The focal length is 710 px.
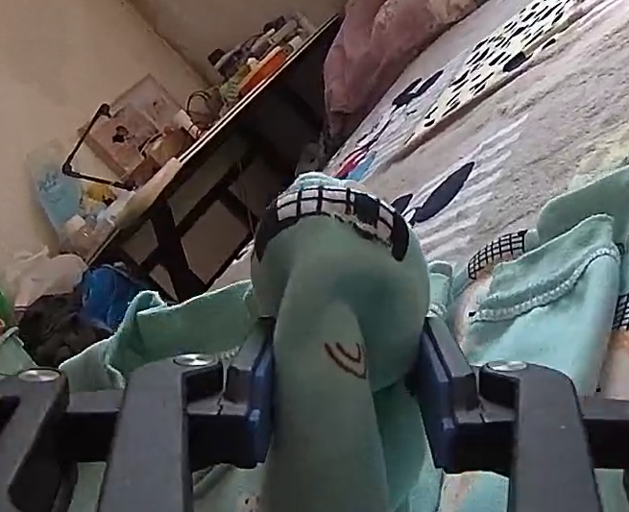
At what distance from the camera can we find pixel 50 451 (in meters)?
0.082

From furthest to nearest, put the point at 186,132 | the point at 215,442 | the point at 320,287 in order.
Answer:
the point at 186,132
the point at 320,287
the point at 215,442

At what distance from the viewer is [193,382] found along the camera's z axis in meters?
0.102

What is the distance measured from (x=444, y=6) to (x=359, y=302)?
1347mm

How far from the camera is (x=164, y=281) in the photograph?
1.913 m

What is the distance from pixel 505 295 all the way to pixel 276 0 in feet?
7.018

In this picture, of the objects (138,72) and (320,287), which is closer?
(320,287)

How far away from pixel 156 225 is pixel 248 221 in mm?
857

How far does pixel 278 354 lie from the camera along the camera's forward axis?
122 millimetres

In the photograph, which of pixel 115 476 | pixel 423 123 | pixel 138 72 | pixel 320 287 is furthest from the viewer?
pixel 138 72

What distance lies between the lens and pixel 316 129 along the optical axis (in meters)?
2.433

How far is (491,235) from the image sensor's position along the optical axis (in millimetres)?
410

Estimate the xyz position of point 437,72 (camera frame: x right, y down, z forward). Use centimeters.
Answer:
(19.5, -29.0, 110.2)

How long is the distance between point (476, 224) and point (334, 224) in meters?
0.323

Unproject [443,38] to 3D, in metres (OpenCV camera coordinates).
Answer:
(0.254, -0.427, 1.356)

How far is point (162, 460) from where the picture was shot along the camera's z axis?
0.076 meters

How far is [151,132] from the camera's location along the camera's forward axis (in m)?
2.288

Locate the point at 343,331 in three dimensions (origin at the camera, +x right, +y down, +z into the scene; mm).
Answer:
(5, 13, 124)

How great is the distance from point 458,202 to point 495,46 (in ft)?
1.604

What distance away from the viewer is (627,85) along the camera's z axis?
40.5 cm

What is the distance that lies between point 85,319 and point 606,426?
5.033 ft

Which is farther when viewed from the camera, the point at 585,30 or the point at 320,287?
the point at 585,30
